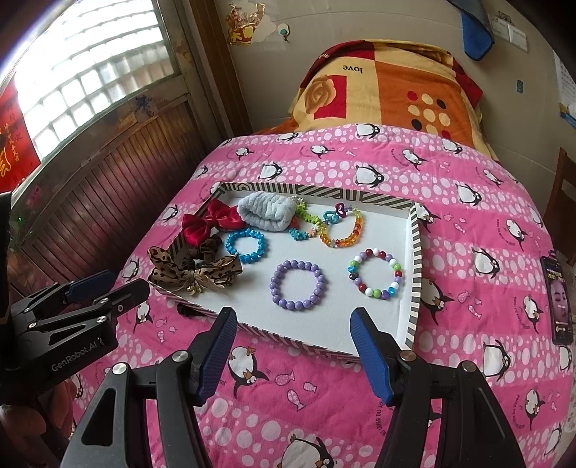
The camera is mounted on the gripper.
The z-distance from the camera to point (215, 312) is 8.6 inches.
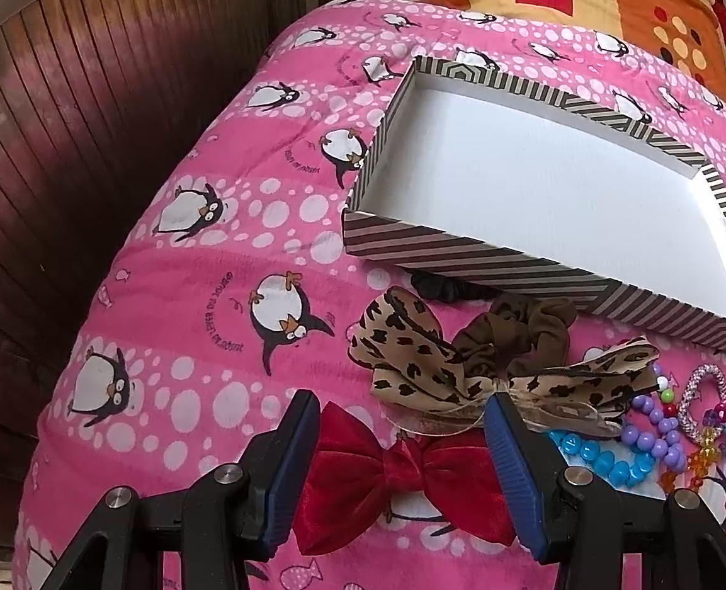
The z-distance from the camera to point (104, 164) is 12.9 inches.
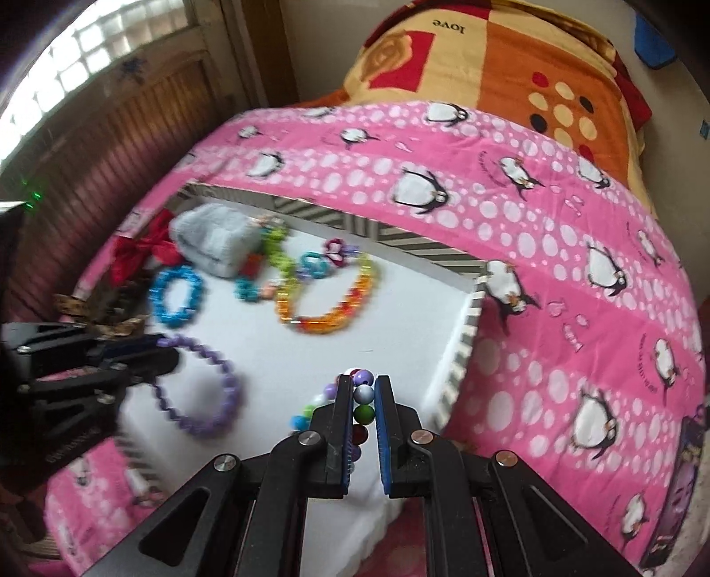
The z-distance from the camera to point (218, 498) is 1.8 inches.
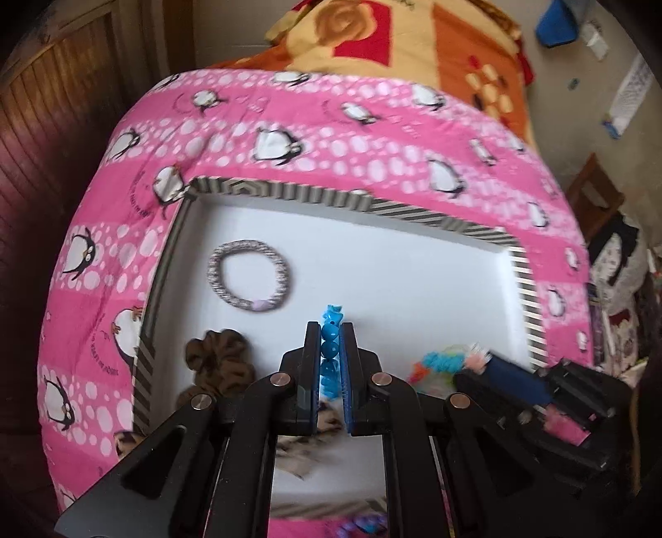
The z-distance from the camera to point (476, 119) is 11.5 inches.
